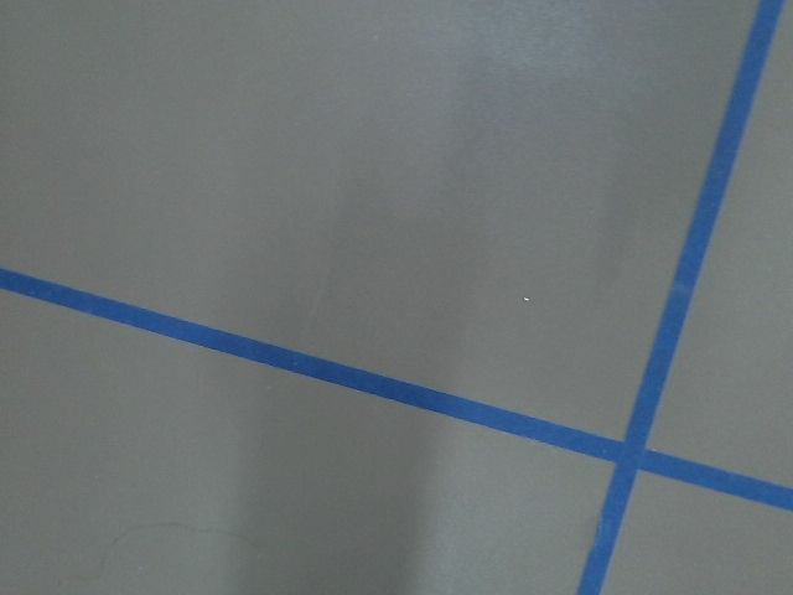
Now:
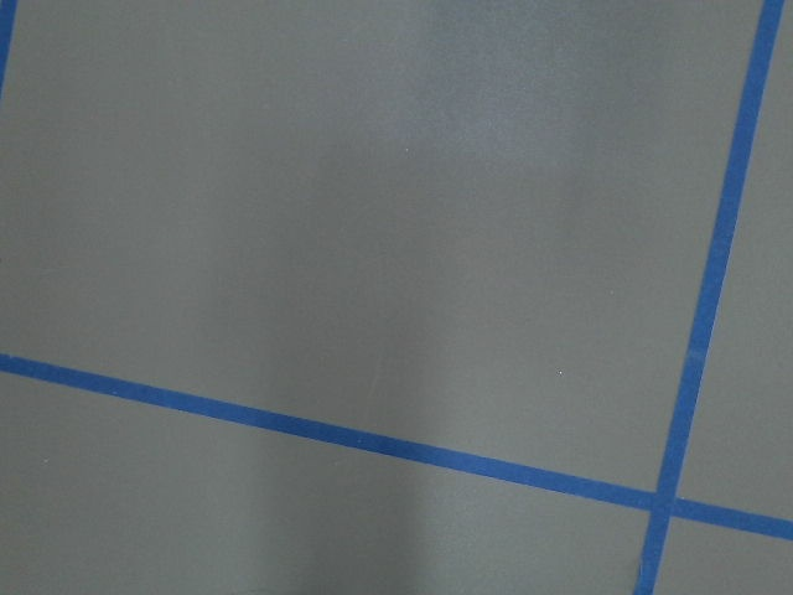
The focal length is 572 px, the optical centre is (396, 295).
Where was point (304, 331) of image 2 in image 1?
[243, 236]
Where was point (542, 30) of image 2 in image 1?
out of view
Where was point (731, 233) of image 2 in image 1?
[731, 152]
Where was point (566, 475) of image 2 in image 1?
[525, 416]
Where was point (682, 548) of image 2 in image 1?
[649, 507]
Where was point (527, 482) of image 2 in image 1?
[480, 421]
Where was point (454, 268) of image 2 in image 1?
[414, 174]
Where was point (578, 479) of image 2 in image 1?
[537, 421]
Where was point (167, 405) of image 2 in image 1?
[89, 311]
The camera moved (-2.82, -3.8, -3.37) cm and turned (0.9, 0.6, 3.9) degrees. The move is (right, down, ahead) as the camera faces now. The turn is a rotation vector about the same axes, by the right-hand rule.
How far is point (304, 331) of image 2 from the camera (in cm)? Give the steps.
In image 1: (243, 236)
Lens distortion: small
With the camera's turn undone = (243, 236) rotated by (-0.9, -0.6, -3.9) degrees = (233, 256)
Parallax in y = 256 − 331 = -75 px
Pixels from centre = 256 − 295 = -39 px
Depth = (focal length × move down − pixels from centre × move ahead) / parallax = (572 × (-3.8) − (-39) × (-3.37)) / (-75) = (-2173.6 − 131.43) / (-75) = -2305.03 / (-75) = 30.7 cm
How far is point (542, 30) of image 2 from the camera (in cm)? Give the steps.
In image 1: out of view, so can't triangulate
Estimated depth ≈ 29.1 cm
